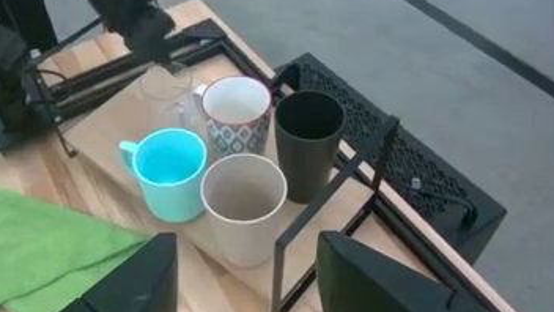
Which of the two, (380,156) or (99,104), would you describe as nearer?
(380,156)

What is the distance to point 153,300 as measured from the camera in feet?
0.241

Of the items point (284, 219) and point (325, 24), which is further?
point (325, 24)

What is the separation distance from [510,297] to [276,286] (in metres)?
1.218

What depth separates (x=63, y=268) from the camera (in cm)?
62.0

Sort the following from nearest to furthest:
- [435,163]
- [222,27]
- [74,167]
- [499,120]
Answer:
[74,167] < [222,27] < [435,163] < [499,120]

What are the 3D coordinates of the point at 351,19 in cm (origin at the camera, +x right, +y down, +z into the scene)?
(32.5, -61.3, 238.2)

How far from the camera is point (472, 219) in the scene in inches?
39.86

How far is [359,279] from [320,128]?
1.740 feet

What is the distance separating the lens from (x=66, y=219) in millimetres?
670

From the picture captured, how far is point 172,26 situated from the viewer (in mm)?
552

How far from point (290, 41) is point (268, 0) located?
0.335 m

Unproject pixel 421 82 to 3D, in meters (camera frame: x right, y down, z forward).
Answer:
(0.554, -0.288, 2.118)

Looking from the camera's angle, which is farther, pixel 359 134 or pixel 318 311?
pixel 359 134

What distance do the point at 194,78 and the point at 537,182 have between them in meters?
1.378

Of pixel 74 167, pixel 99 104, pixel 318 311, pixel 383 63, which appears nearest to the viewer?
pixel 318 311

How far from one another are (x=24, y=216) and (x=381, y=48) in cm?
184.8

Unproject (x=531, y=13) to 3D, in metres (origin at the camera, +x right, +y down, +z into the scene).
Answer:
(1.095, -0.623, 2.422)

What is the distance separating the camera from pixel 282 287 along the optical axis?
57.7 cm

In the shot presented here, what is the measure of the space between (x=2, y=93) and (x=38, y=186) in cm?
15.0

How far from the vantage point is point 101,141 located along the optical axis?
0.719m

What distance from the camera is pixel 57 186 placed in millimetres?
715

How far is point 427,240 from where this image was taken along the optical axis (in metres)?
0.662
